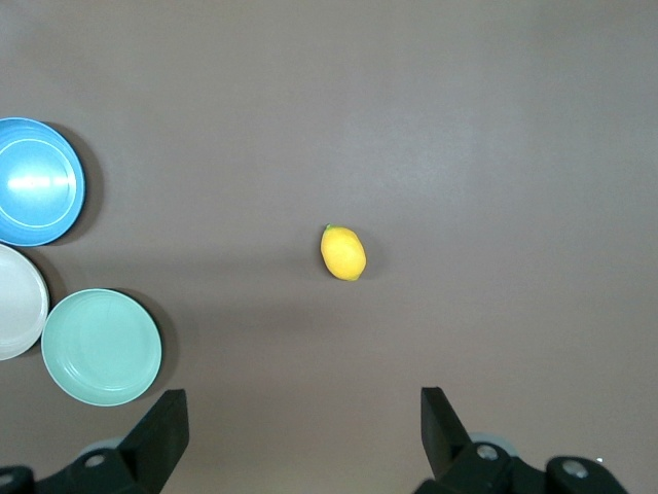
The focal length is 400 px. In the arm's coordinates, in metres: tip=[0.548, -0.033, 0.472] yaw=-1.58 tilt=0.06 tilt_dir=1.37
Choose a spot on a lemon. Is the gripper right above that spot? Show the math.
Lemon: pixel (343, 254)
Spot straight below the gripper: (337, 259)
Error right in the image ≈ 0.009 m
Error up in the image ≈ 0.008 m
Image right, in the arm's axes = (cos(yaw), sin(yaw)) = (cos(-1.58), sin(-1.58)) = (-0.009, -1.000)
Image up, in the arm's axes = (-sin(yaw), cos(yaw)) = (1.000, -0.009)
Move = error right × image right + error up × image up = 0.009 × (-0.009, -1.000) + 0.008 × (1.000, -0.009) = (0.008, -0.009) m
Target = tip + move = (0.548, -0.033) + (0.008, -0.009) = (0.556, -0.042) m
Distance to move = √(0.008² + (-0.009)²) = 0.012 m
Lined up (within 0.02 m)? 0.012 < 0.02, so yes
